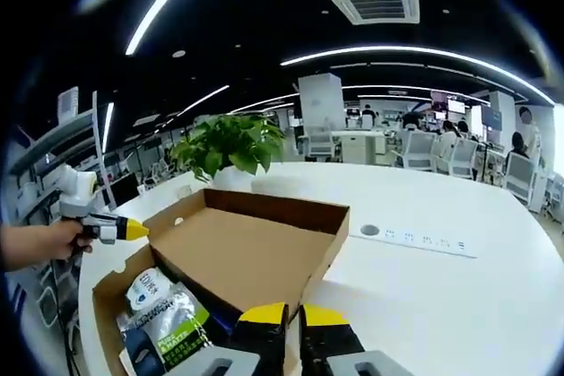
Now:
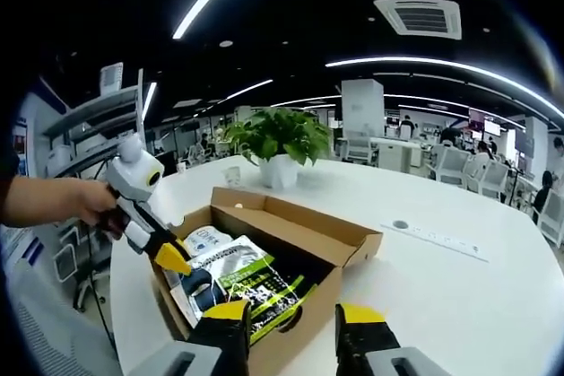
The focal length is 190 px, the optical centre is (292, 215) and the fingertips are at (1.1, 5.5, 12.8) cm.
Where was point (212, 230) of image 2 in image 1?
[154, 273]
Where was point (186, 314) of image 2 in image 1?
out of view
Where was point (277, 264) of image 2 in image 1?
[210, 323]
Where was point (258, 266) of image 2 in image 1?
[192, 325]
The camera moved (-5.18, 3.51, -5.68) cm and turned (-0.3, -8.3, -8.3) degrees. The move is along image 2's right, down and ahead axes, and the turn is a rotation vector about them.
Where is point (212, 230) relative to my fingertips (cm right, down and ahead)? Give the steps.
In image 1: (154, 273)
Lens distortion: too large to triangulate
Estimated depth ≈ 32.0 cm
Right of the camera ≈ -14.5 cm
Down from the camera ≈ 2.6 cm
From the fingertips = (right, down, depth) - fingertips = (-14.5, 2.6, 32.0) - (1.1, 5.5, 12.8) = (-15.6, -2.9, 19.2) cm
Between the fingers? no
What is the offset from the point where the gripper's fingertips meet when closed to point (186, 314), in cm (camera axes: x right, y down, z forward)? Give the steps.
In image 1: out of view, so can't triangulate
Estimated depth ≈ 15.5 cm
Right of the camera ≈ -11.1 cm
Down from the camera ≈ 10.3 cm
From the fingertips = (right, down, depth) - fingertips = (-11.1, 10.3, 15.5) - (1.1, 5.5, 12.8) = (-12.2, 4.8, 2.7) cm
Between the fingers? no
